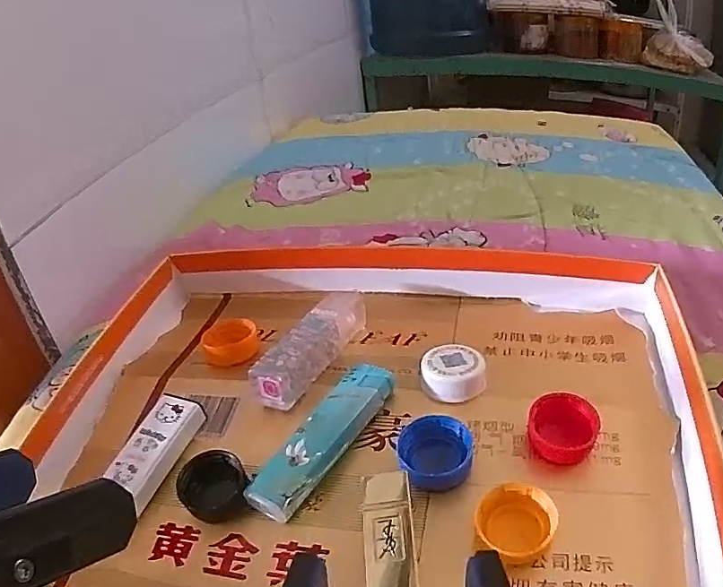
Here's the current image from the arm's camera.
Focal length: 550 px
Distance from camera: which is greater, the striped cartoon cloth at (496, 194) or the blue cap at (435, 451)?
striped cartoon cloth
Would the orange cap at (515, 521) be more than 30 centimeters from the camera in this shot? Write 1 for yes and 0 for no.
0
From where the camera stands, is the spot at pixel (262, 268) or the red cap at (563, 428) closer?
red cap at (563, 428)
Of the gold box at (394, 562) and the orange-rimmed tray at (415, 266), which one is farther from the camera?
orange-rimmed tray
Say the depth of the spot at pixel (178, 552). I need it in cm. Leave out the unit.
19.6
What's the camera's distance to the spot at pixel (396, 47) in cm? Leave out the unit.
114.1
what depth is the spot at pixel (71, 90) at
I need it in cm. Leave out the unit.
36.6
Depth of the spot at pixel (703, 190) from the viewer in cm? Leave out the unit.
45.7
